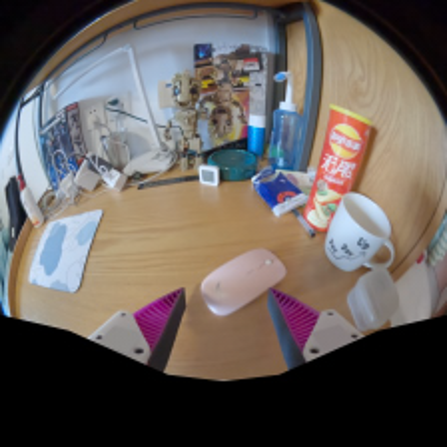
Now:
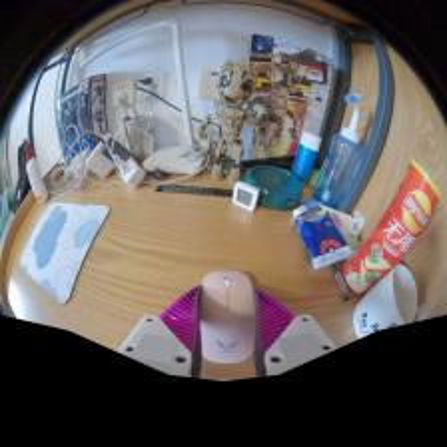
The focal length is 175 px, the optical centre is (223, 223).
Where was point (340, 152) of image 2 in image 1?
[282, 123]
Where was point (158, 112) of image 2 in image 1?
[128, 127]
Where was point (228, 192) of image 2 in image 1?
[196, 177]
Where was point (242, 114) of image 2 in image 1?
[195, 113]
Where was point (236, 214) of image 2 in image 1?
[205, 191]
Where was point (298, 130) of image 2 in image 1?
[245, 115]
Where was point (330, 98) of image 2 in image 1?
[270, 81]
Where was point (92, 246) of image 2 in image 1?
[94, 240]
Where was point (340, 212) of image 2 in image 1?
[295, 172]
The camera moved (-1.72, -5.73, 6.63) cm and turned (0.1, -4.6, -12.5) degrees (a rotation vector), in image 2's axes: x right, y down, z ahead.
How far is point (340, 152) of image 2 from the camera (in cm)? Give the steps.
In image 1: (282, 123)
Lens distortion: too large to triangulate
Depth by eye ~ 25.6 cm
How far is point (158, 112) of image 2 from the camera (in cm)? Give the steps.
In image 1: (128, 127)
Lens distortion: too large to triangulate
Depth by eye ~ 38.4 cm
